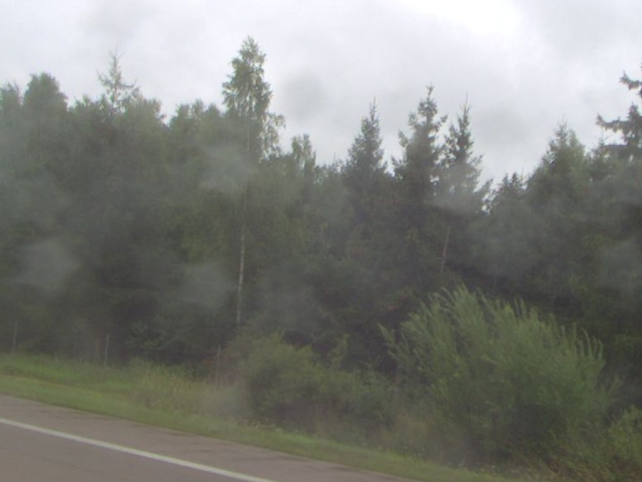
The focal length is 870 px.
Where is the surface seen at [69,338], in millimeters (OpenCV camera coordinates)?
(-10430, 3890, 36370)

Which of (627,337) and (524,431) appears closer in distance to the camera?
(524,431)

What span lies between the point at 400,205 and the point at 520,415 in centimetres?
1063

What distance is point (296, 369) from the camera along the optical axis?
23.1 metres

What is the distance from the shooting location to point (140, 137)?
40102mm

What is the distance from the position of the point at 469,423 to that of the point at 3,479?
40.6ft

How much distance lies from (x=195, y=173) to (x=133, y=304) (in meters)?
5.88

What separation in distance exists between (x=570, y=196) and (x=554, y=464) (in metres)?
23.4

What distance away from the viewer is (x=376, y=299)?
28.4 metres

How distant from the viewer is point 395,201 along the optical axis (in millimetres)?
27595

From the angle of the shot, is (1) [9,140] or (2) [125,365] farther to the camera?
(1) [9,140]

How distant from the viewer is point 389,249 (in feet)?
93.0

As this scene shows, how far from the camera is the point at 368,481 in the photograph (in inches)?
432

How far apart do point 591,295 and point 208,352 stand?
1606 centimetres

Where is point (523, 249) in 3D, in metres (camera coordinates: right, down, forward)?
(10.07, 0.43, 43.38)

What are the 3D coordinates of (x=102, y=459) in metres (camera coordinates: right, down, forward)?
(-2.56, 2.46, 10.10)

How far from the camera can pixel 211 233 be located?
35.7 metres

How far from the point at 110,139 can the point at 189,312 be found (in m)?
8.35

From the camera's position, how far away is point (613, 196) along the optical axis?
25.7m

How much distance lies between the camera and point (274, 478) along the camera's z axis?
10.1 metres

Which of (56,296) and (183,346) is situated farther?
(183,346)

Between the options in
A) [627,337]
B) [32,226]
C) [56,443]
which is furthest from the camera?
[32,226]

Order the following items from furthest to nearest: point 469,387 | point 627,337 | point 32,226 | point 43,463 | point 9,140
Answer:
point 9,140 → point 32,226 → point 627,337 → point 469,387 → point 43,463
